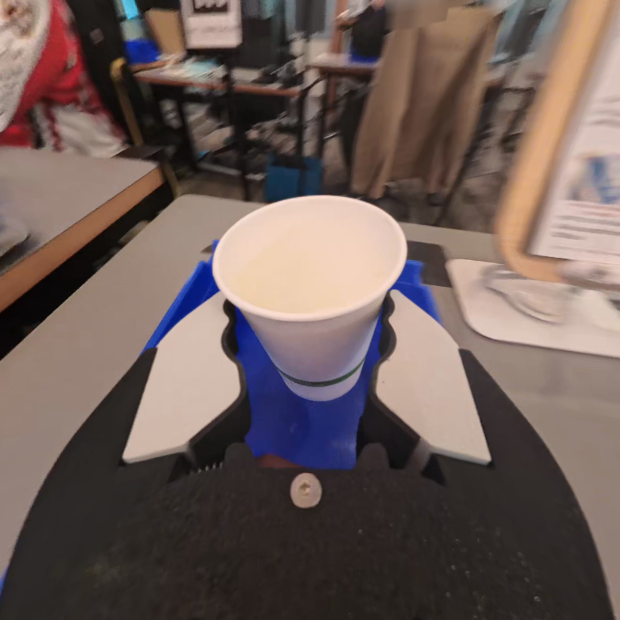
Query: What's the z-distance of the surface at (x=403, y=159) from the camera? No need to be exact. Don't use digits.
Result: one hundred fifty-two centimetres
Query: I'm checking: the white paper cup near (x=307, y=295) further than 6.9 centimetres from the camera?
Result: yes
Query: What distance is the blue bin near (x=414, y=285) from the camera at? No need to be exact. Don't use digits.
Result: twenty-six centimetres
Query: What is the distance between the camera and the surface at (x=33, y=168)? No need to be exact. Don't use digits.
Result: forty-seven centimetres
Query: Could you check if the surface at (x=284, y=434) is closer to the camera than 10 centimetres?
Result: no
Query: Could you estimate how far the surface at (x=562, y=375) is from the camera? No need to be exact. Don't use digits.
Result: thirty centimetres
